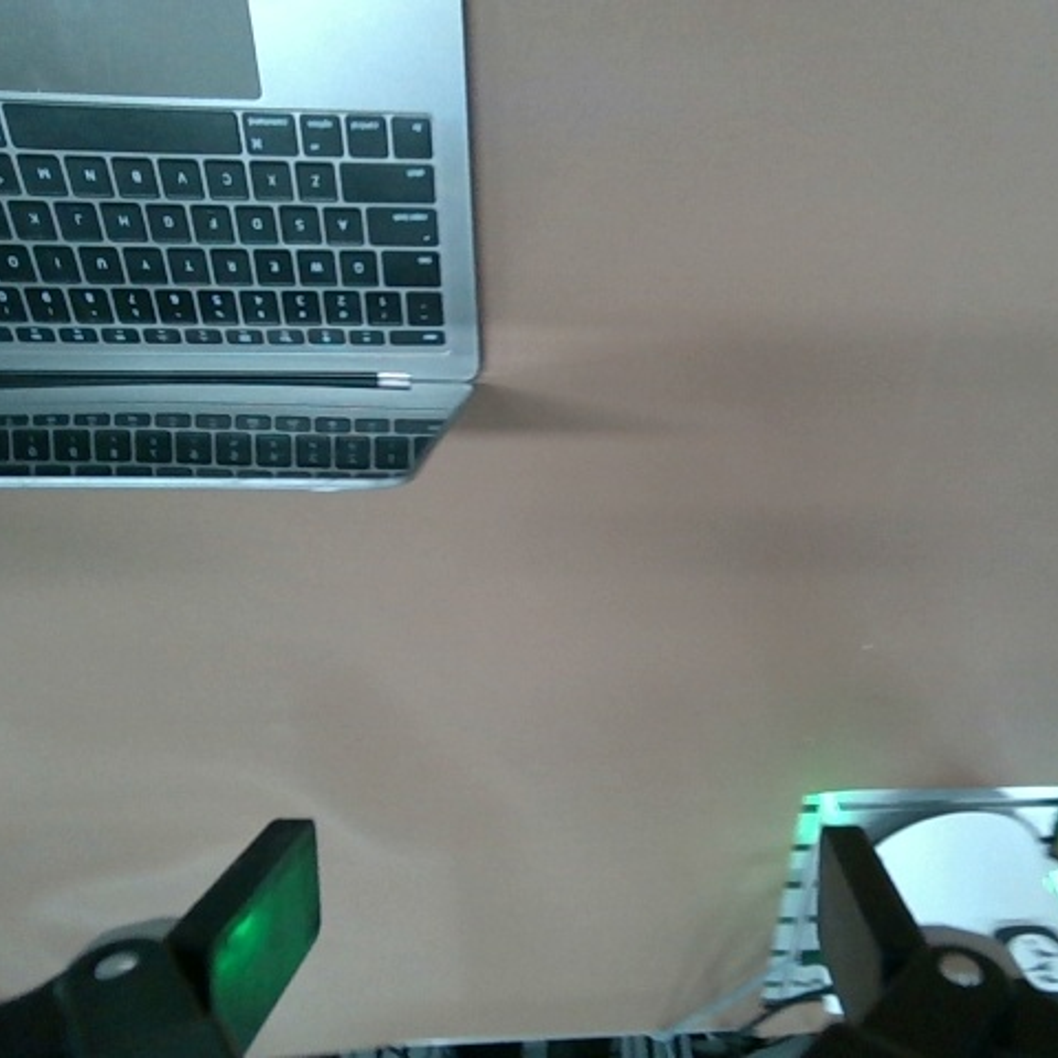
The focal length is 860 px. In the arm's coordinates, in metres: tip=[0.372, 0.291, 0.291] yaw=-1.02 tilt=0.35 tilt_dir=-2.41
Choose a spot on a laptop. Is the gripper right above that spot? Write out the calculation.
Laptop: at (197, 225)
Spot straight below the gripper: (562, 387)
Gap right in the picture ≈ -0.158 m
Gap up in the picture ≈ 0.082 m
Picture right, in the arm's axes = (cos(yaw), sin(yaw)) = (cos(-1.02), sin(-1.02)) = (0.523, -0.852)
Picture up, in the arm's axes = (-sin(yaw), cos(yaw)) = (0.852, 0.523)
Move = gap right × picture right + gap up × picture up = -0.158 × (0.523, -0.852) + 0.082 × (0.852, 0.523) = (-0.013, 0.178) m
Target = tip + move = (0.372, 0.291) + (-0.013, 0.178) = (0.359, 0.469) m
Distance to move = √((-0.013)² + 0.178²) = 0.178 m
Lined up (within 0.02 m)? 0.178 ≥ 0.02, so no
